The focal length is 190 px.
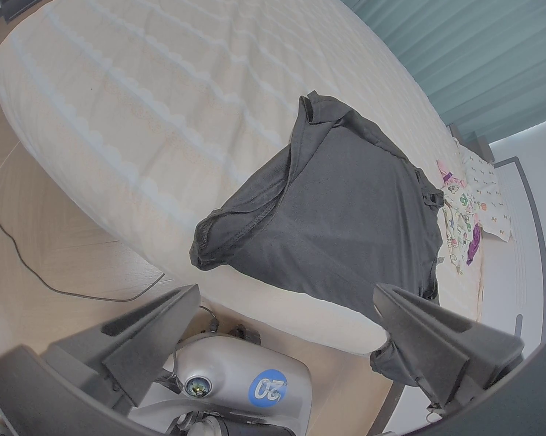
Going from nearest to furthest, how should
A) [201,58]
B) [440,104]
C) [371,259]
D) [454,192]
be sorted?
[201,58], [371,259], [454,192], [440,104]

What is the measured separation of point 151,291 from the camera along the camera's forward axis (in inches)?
19.45

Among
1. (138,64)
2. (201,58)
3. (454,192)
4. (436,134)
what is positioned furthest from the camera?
(436,134)

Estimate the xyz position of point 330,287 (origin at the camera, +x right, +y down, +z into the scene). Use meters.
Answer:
(0.075, 0.094, 0.242)

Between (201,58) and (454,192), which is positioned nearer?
(201,58)

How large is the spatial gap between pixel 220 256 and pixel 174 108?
0.578 feet

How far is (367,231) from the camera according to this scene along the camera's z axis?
0.298 m

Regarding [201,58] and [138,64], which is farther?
[201,58]

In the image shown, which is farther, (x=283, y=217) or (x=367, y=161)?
(x=367, y=161)

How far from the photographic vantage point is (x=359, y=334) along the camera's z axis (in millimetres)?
267

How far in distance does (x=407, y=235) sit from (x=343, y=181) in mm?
215

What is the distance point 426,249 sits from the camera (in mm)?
400

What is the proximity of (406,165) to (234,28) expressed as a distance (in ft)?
1.650

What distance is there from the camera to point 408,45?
84.4 centimetres

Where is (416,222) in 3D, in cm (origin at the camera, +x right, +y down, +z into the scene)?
(34.9, 1.9, 39.6)

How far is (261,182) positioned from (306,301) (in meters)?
0.159

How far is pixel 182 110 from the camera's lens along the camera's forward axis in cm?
19.3

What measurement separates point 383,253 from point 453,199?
49.0cm

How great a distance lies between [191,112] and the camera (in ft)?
0.647

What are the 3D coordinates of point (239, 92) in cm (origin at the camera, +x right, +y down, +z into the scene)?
(-4.9, -17.4, 22.9)

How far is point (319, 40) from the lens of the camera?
1.201 ft

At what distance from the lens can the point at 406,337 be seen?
6.3cm

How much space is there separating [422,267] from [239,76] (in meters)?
0.552
